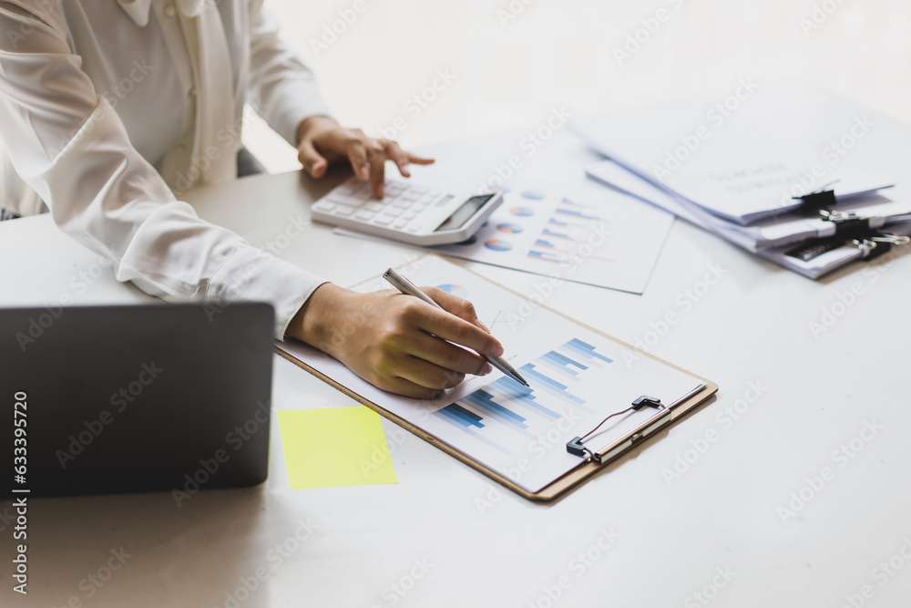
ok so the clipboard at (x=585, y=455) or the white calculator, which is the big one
clipboard
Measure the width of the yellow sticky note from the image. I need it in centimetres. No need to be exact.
7
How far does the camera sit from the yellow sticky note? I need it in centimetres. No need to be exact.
74
